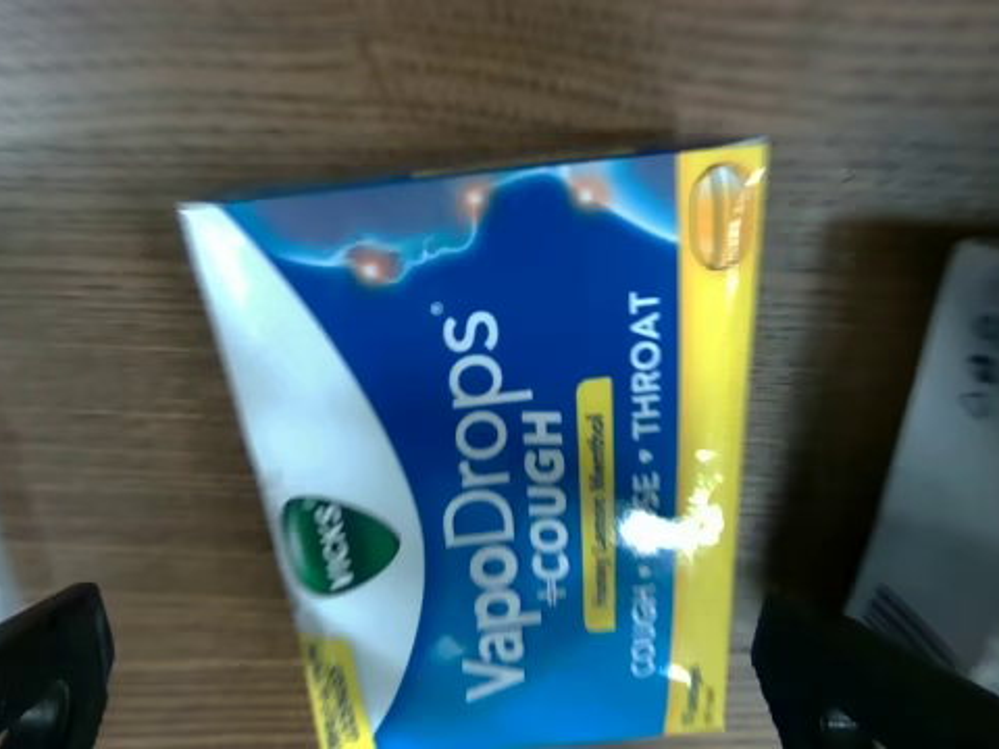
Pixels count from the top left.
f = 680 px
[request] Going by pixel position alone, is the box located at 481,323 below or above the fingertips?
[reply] The box located at 481,323 appears above the fingertips in the image.
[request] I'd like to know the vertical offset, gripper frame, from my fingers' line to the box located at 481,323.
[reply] Move 36mm up.
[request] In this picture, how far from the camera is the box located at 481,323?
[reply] About 99mm.
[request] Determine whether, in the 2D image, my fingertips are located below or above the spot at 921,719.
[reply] In the 2D image, the fingertips are above the spot at 921,719.
